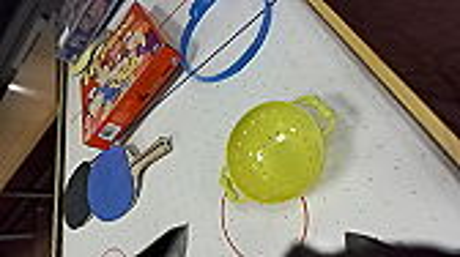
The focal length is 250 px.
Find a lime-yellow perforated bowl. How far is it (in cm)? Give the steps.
Position in the image: (272, 168)
Edge pixels: (264, 199), (288, 101)
Size in pixels = sqrt((288 - 264)^2 + (199 - 101)^2) = 101 px
Physical size ≈ 11.7 cm
Distance from the camera = focal length * physical size / size in pixels = 250 * 11.7 / 101 = 29.0 cm
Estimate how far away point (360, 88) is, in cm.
28.2
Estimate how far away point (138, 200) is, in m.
0.47
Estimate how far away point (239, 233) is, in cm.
32.5
